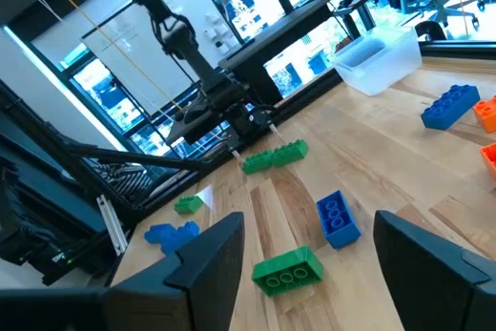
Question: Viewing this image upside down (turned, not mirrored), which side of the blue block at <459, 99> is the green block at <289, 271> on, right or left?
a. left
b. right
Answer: b. right

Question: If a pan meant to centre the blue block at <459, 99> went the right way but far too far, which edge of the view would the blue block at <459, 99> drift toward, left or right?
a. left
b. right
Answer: a. left

